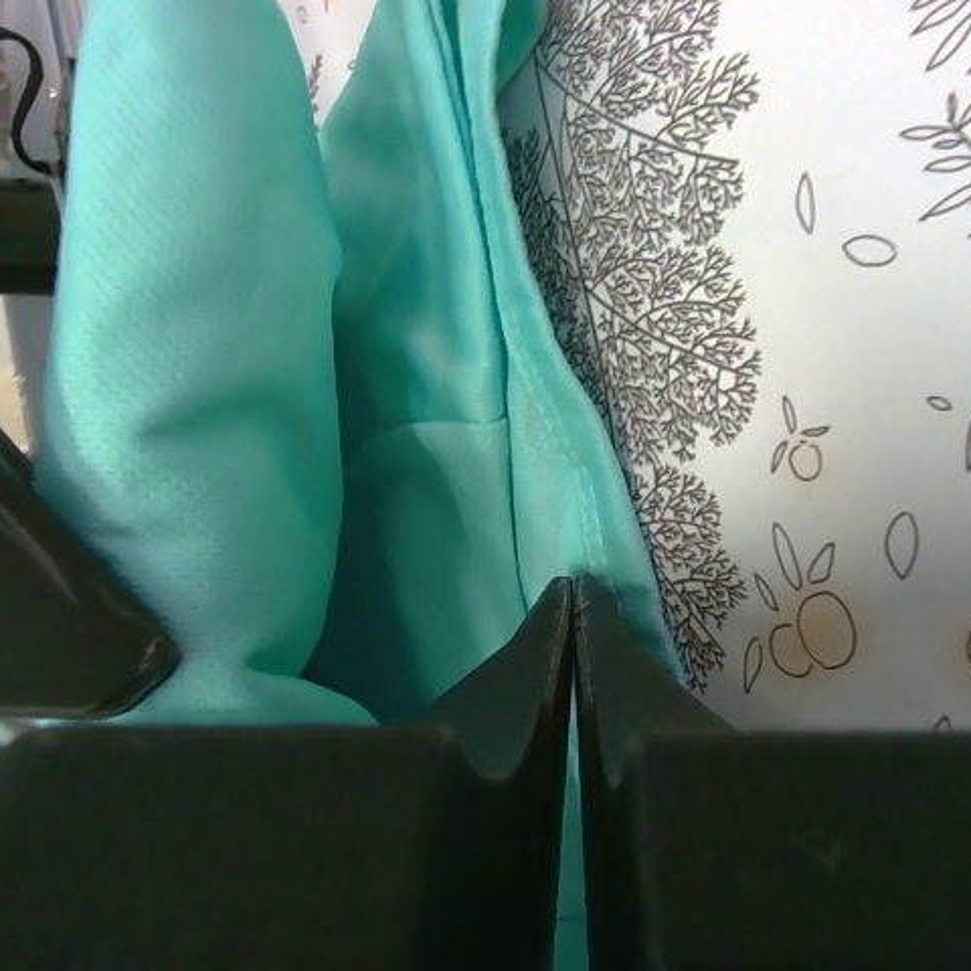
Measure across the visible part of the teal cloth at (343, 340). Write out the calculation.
Actual span ≈ 7.8 cm
Edges: (47, 399), (541, 302)
Apparent span = √((541 − 47)² + (399 − 302)²) = 503 px
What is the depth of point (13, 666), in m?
0.096
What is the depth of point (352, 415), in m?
0.177
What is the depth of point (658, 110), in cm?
12.7
